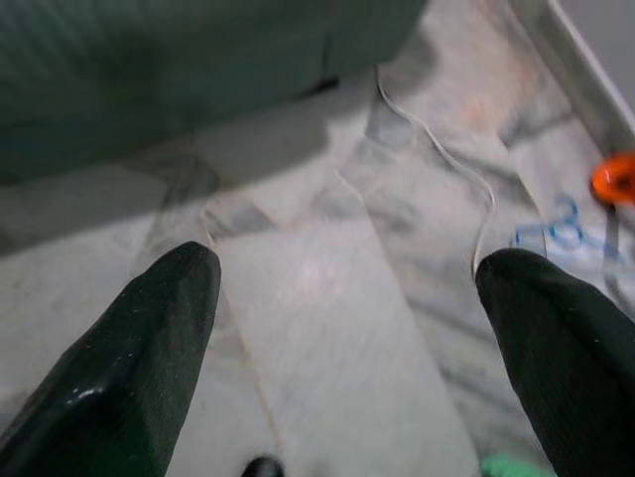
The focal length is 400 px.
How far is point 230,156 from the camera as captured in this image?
79.0 cm

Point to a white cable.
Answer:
(451, 162)

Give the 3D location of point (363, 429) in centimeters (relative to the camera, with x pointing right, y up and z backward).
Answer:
(7.7, -32.0, -65.9)

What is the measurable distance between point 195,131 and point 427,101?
0.49 metres

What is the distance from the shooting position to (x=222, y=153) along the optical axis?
79.3 cm

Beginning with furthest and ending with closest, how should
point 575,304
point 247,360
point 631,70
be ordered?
point 631,70, point 247,360, point 575,304

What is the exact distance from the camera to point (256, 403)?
25.82 inches

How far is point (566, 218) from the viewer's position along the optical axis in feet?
2.61

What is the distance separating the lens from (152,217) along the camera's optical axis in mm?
744

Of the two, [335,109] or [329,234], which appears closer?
[329,234]

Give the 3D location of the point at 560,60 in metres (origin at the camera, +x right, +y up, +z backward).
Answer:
(0.526, 0.379, -0.859)

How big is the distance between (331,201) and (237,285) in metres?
0.23

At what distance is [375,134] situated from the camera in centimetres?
81.6

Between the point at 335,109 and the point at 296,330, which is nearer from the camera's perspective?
the point at 296,330

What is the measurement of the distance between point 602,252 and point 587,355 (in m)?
0.88

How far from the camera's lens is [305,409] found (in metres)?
0.66

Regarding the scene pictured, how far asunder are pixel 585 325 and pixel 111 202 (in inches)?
32.51

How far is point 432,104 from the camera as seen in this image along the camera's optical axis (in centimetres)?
84.5
